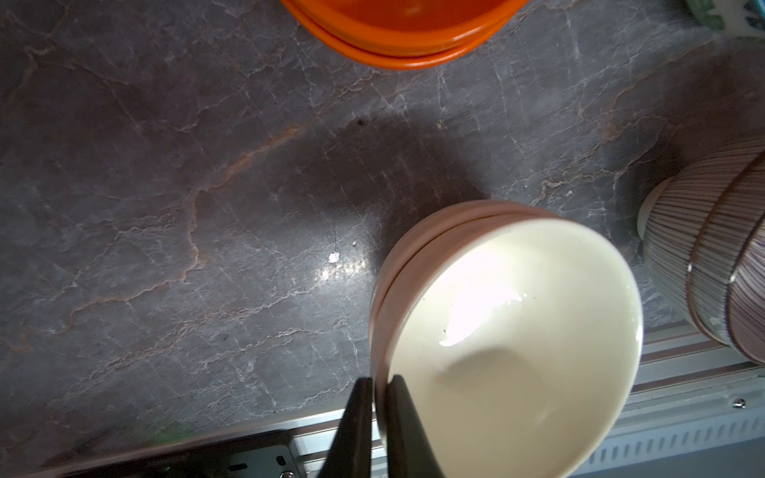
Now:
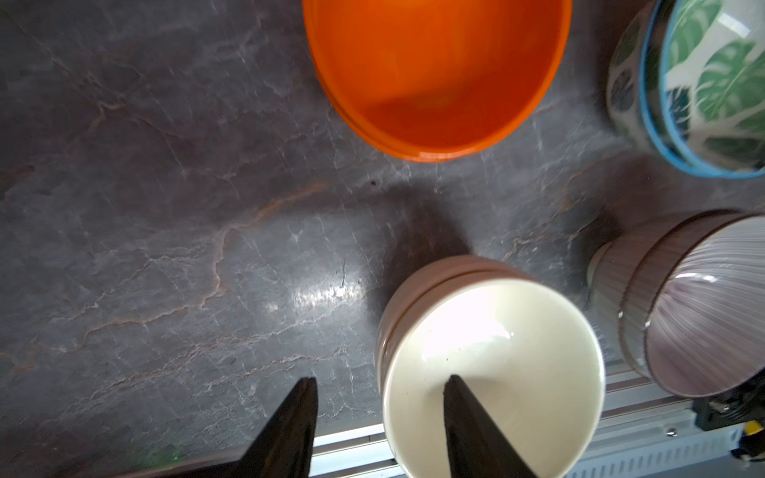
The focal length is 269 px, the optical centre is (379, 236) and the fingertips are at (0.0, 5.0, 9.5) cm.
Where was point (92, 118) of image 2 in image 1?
[23, 68]
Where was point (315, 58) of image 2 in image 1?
out of view
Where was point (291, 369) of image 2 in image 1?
[288, 343]
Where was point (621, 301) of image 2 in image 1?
[692, 247]
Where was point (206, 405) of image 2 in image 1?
[204, 383]
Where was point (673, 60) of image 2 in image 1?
out of view
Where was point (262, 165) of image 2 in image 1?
[225, 111]
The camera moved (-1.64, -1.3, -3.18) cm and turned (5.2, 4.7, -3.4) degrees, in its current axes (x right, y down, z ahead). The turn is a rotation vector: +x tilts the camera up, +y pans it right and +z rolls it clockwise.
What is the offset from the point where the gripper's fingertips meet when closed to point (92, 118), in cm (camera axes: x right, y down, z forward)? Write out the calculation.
In image 1: (23, 68)
Lens distortion: small
Without the rotation = (23, 68) rotated by (-5.2, -4.7, 3.4) degrees = (-10, 61)
Disparity in x = -10 - 92 = -102 px
Pixels from centre = -10 - 379 = -389 px
Depth = (focal length · move right - pixels from centre · move ahead) / disparity = (269 · (-1.64) - (-389) · (-3.18)) / (-102) = (-441.16 - 1237.02) / (-102) = -1678.18 / (-102) = 16.5 cm
Right of the camera ≈ -17.7 cm
Down from the camera ≈ -6.8 cm
Offset = (right, down, depth) - fingertips = (-17.7, -6.8, 16.5) - (0.0, 5.0, 9.5) = (-17.7, -11.8, 7.0) cm
Between the fingers? no
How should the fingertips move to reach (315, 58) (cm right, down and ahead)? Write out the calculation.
In image 1: out of view, so can't triangulate
Depth ≈ 10.6 cm
Right of the camera ≈ -2.5 cm
Down from the camera ≈ -6.6 cm
Offset = (right, down, depth) - fingertips = (-2.5, -6.6, 10.6) - (0.0, 5.0, 9.5) = (-2.5, -11.6, 1.1) cm
Between the fingers? no
